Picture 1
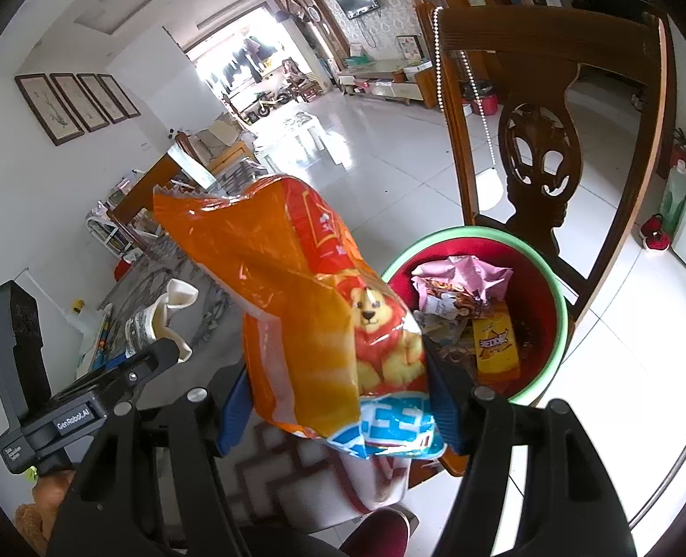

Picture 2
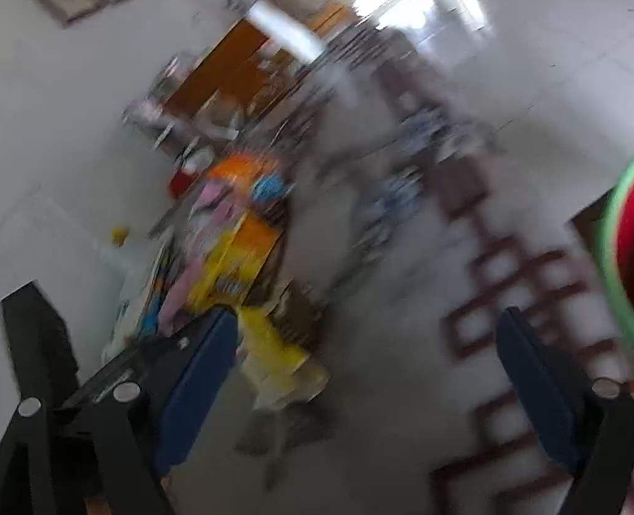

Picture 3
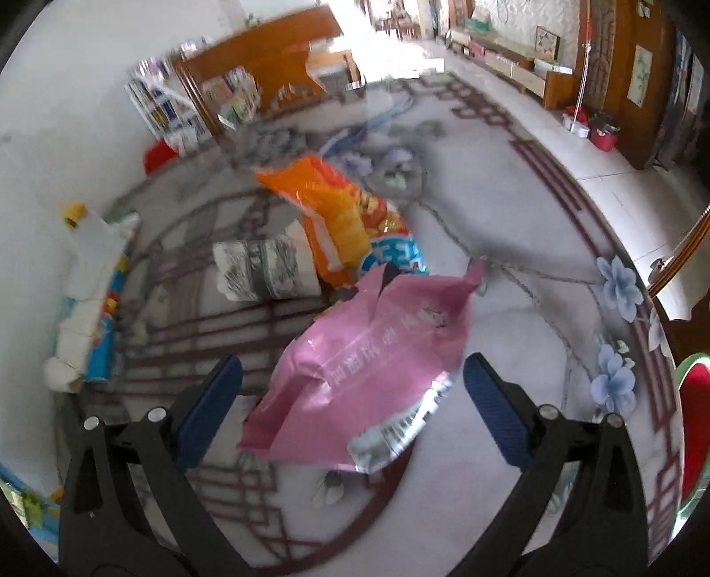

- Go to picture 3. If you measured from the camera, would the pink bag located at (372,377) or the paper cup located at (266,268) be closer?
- Looks like the pink bag.
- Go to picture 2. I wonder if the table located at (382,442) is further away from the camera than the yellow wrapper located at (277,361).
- No
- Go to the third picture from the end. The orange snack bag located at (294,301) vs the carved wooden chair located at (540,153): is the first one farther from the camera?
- No
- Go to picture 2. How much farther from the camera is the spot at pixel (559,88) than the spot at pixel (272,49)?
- Estimated 0.321 m.
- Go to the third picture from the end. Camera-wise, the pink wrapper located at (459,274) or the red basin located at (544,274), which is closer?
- The red basin is closest.
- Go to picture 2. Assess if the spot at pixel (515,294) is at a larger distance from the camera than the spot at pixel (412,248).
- No
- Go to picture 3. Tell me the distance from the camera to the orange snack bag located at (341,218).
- Roughly 0.174 m from the viewpoint.
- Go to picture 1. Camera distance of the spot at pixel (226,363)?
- Estimated at 0.285 m.
